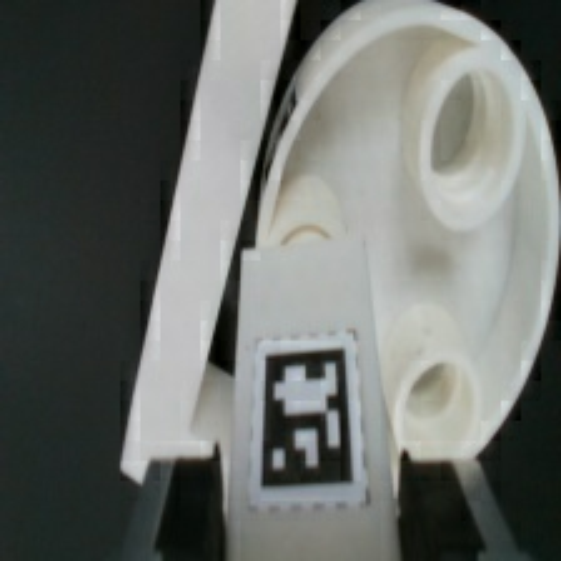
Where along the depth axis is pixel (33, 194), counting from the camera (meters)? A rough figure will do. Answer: I'd estimate 0.15 m.
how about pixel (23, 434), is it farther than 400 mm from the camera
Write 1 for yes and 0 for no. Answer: 0
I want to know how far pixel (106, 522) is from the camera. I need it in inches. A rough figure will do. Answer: I'd estimate 7 in.
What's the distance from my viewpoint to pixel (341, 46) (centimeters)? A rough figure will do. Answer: The depth is 13 cm.
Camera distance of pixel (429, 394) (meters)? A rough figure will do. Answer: Approximately 0.17 m.
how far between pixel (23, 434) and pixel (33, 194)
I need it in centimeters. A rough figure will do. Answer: The distance is about 7 cm.
